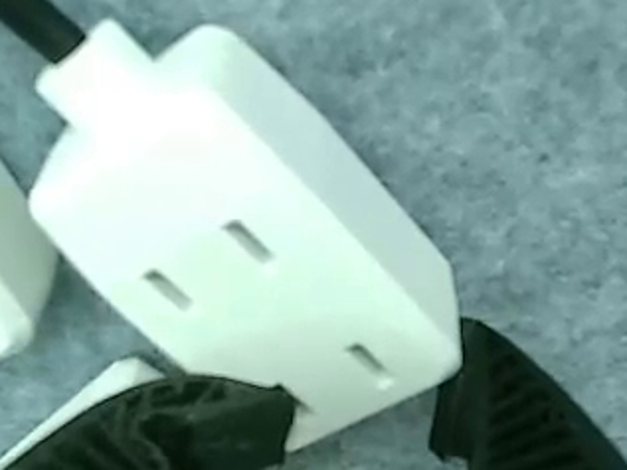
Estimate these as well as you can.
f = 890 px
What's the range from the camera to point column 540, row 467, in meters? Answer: 0.100 meters
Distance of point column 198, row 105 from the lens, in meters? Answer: 0.116 meters
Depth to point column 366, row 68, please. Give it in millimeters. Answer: 148 millimeters
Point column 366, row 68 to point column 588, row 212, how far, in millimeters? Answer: 50 millimeters
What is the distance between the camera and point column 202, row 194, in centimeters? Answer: 12.2 centimeters
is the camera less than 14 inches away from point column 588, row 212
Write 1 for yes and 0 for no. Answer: 1
